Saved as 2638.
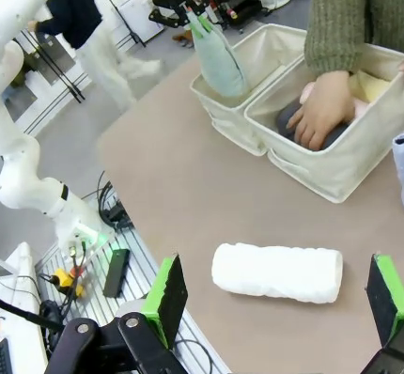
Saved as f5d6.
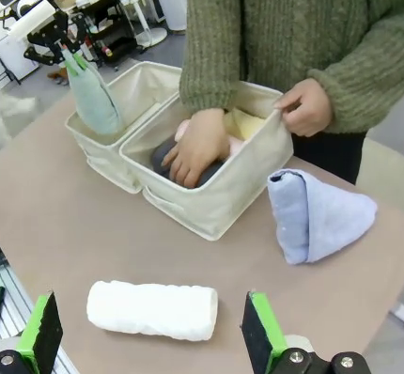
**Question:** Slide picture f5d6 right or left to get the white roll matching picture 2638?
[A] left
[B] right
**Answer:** [B] right

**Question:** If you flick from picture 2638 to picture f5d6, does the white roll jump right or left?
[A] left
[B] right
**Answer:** [A] left

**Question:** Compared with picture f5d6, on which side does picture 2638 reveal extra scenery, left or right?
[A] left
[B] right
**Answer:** [A] left

